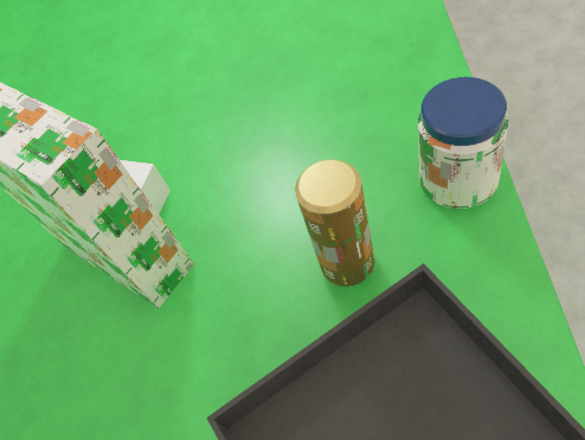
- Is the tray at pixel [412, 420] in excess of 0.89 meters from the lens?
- No.
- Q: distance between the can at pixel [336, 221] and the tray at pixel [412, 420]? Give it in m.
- 0.175 meters.
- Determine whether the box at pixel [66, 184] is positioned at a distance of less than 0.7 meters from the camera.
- Yes.
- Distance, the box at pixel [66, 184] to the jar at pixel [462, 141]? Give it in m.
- 0.319 meters.
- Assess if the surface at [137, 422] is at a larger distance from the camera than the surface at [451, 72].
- No.
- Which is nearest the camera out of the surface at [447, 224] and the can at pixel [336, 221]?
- The can at pixel [336, 221].
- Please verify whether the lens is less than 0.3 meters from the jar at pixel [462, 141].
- No.
